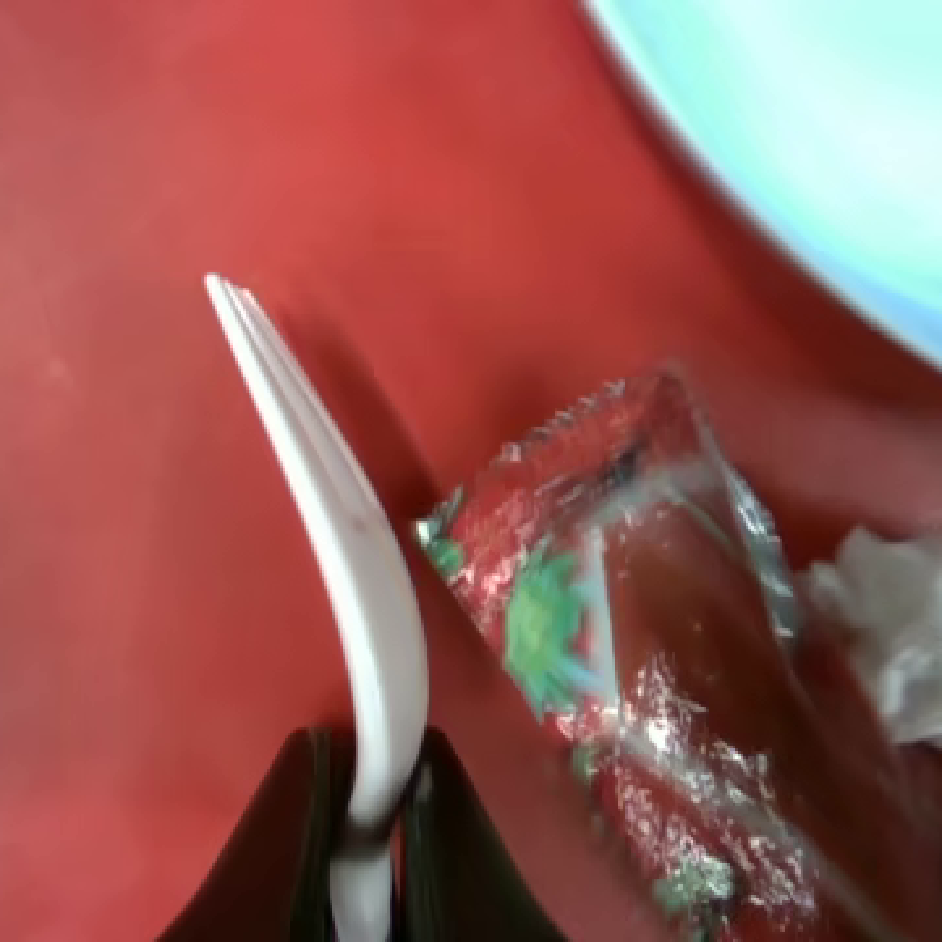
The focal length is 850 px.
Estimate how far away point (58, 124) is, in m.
0.09
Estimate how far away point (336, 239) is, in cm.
9.3
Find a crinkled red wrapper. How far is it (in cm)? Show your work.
Pixel: (807, 836)
Opposite edges: (604, 812), (839, 645)
Span in pixels = √((839 - 604)² + (812 - 645)²) = 288 px
Physical span ≈ 2.7 cm
Depth = focal length × physical span / span in pixels = 850 × 2.7 / 288 = 8.0 cm
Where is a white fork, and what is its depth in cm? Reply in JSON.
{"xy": [354, 540], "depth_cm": 9.4}
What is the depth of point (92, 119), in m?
0.09
